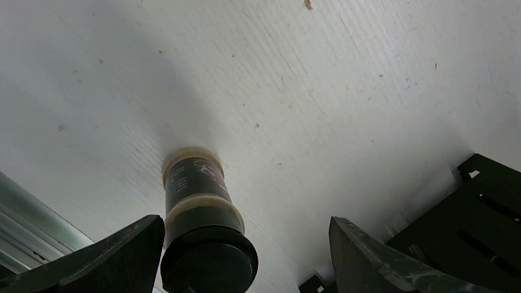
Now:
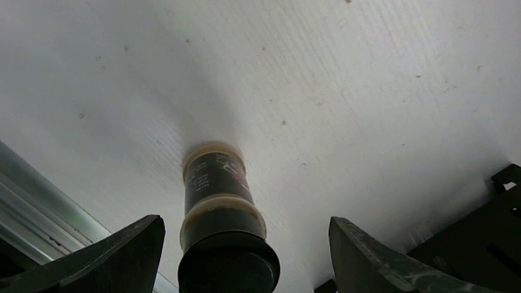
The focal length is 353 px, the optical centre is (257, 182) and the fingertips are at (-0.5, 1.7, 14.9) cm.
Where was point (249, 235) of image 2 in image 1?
[226, 228]
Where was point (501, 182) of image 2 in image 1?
[467, 171]
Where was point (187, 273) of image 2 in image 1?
[169, 267]
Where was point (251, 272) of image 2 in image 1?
[231, 264]
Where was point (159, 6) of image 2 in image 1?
[131, 20]
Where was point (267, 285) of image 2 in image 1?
[246, 276]
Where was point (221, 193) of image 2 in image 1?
[199, 193]
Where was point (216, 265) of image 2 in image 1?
[196, 258]
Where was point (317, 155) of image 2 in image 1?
[291, 155]
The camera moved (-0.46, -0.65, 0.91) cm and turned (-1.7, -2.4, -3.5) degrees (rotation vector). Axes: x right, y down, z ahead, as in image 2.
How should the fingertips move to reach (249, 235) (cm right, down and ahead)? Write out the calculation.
In image 1: (226, 228)
Lens distortion: small
With the camera's turn undone = (226, 228) rotated by (1.7, 2.4, 3.5) degrees = (239, 216)
Parallax in y = 216 - 235 = -19 px
Pixels from centre = 216 - 182 = 34 px
Depth = (focal length × move down - pixels from centre × move ahead) / parallax = (353 × (-0.65) - 34 × 0.91) / (-19) = (-229.45 - 30.94) / (-19) = -260.39 / (-19) = 13.7 cm
Right of the camera = (x - centre x) × depth / focal length = (249 - 257) × 13.7 / 353 = -0.3 cm
Down from the camera = (y - centre y) × depth / focal length = (235 - 182) × 13.7 / 353 = 2.1 cm
From the fingertips = (right, down, depth) - fingertips = (-0.3, 2.1, 13.7) - (-0.5, 1.7, 14.9) = (0.2, 0.4, -1.2) cm
Between the fingers? yes
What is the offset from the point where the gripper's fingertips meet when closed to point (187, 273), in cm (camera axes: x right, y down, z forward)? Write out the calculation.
In image 1: (169, 267)
Lens distortion: small
With the camera's turn undone = (169, 267) rotated by (1.7, 2.4, 3.5) degrees = (180, 250)
Parallax in y = 250 - 273 = -23 px
Pixels from centre = 250 - 182 = 68 px
Depth = (focal length × move down - pixels from centre × move ahead) / parallax = (353 × (-0.65) - 68 × 0.91) / (-23) = (-229.45 - 61.88) / (-23) = -291.33 / (-23) = 12.7 cm
Right of the camera = (x - centre x) × depth / focal length = (187 - 257) × 12.7 / 353 = -2.5 cm
Down from the camera = (y - centre y) × depth / focal length = (273 - 182) × 12.7 / 353 = 3.3 cm
From the fingertips = (right, down, depth) - fingertips = (-2.5, 3.3, 12.7) - (-0.5, 1.7, 14.9) = (-2.0, 1.6, -2.2) cm
Between the fingers? maybe
